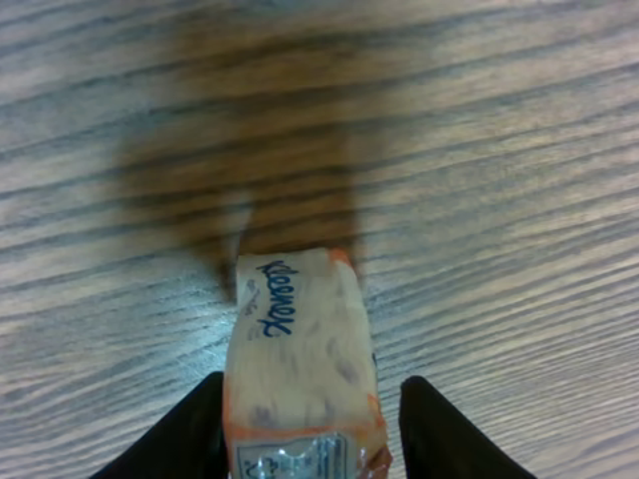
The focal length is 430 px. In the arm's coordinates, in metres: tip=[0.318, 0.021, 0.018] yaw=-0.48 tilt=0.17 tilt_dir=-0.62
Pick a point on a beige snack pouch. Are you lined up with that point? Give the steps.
Beige snack pouch: pixel (305, 427)
Where the gripper would land: (304, 325)
Error right in the image ~ -0.006 m
Error up in the image ~ 0.014 m, after correcting for the viewing angle (in raw pixels, the point is below the landing spot)
Image right, in the arm's axes = (cos(yaw), sin(yaw)) = (cos(-0.48), sin(-0.48)) = (0.887, -0.462)
Image up, in the arm's axes = (-sin(yaw), cos(yaw)) = (0.462, 0.887)
Move = error right * image right + error up * image up = -0.006 * (0.887, -0.462) + 0.014 * (0.462, 0.887) = (0.001, 0.015) m
Goal = tip + move = (0.318, 0.021) + (0.001, 0.015) = (0.319, 0.036) m
Length of the move = sqrt(0.001**2 + 0.015**2) = 0.015 m
Lined up (within 0.02 m)? 0.015 < 0.02, so yes
